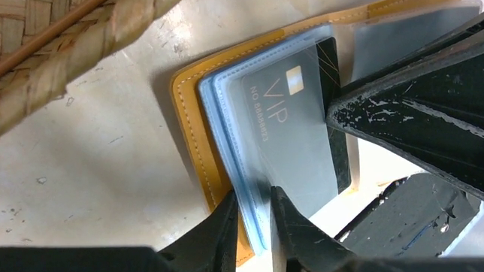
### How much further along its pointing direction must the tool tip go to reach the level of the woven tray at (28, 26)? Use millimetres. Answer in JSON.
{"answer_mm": 7}

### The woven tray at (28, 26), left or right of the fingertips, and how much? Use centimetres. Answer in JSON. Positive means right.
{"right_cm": -6.6}

